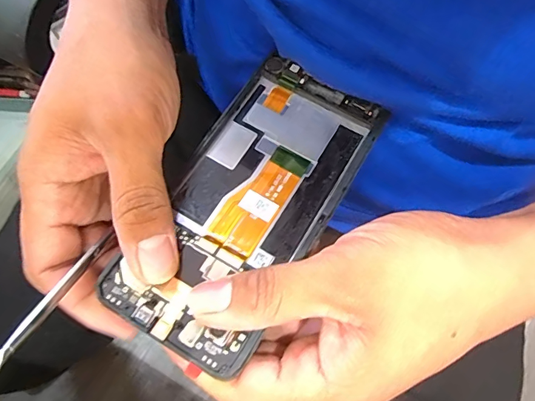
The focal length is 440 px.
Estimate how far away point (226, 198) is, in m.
0.20
